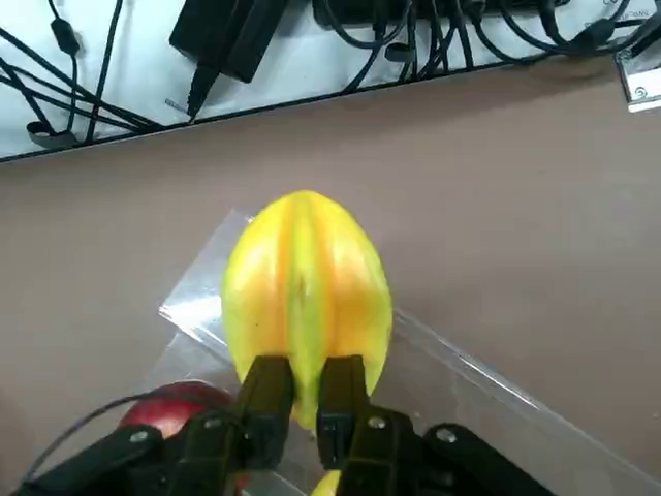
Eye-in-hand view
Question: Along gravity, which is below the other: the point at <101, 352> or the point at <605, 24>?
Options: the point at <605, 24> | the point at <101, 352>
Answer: the point at <101, 352>

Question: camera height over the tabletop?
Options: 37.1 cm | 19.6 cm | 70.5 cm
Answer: 37.1 cm

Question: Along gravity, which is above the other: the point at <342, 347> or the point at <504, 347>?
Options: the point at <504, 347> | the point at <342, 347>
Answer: the point at <342, 347>

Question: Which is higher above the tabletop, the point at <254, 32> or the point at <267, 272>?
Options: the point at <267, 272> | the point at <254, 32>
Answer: the point at <267, 272>

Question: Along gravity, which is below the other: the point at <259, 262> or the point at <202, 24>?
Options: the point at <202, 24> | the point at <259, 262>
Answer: the point at <202, 24>

